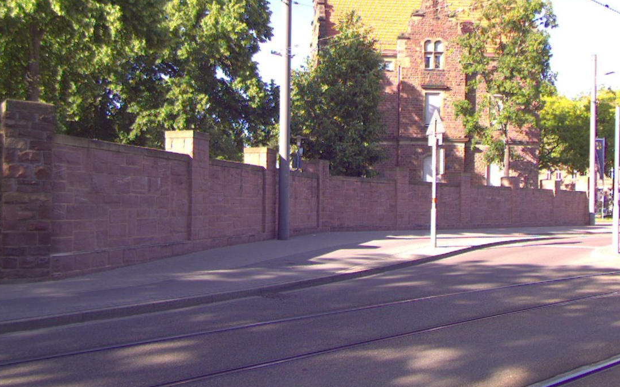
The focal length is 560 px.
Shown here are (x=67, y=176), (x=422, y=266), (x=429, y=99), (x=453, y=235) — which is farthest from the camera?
(x=429, y=99)

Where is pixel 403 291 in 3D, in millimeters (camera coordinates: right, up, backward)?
(1513, -1542, -9195)

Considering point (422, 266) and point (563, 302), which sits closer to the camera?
point (563, 302)

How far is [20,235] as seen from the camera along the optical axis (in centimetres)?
871

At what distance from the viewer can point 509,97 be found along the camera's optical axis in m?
38.3

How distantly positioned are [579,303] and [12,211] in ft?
28.9

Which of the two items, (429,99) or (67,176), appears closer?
(67,176)

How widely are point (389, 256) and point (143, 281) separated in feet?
20.8

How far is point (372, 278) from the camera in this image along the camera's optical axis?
414 inches

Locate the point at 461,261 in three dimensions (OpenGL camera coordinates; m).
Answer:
(3.59, -1.55, -13.46)

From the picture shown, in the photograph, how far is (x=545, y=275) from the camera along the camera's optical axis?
11575 mm

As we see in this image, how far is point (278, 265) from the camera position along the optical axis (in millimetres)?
10856

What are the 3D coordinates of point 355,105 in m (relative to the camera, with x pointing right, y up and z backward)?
(2.05, 3.87, -25.81)

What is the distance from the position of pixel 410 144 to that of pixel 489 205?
1468 cm

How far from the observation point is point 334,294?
877 centimetres

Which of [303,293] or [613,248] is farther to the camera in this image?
[613,248]

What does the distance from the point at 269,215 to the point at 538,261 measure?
7576 millimetres

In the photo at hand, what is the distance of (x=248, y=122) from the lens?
34144 mm

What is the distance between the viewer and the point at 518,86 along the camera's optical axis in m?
36.9

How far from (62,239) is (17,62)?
1073 cm

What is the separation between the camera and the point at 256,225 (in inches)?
645

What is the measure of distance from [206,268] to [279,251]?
3.00m

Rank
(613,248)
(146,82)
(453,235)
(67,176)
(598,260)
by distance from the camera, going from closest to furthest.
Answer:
(67,176)
(598,260)
(613,248)
(453,235)
(146,82)
